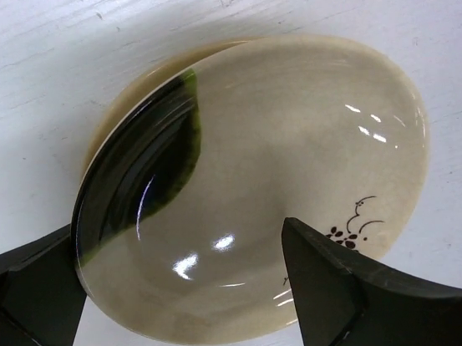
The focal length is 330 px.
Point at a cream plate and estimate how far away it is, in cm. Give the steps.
Position in the image: (303, 127)
Edge pixels: (96, 303), (401, 71)
Size in pixels = sqrt((401 - 96)^2 + (303 - 71)^2) = 383 px
True size: about 15.3 cm
Distance = focal length * true size / size in pixels = 330 * 15.3 / 383 = 13.2 cm
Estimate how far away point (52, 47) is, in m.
0.13
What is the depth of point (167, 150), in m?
0.12
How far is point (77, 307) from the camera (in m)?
0.12
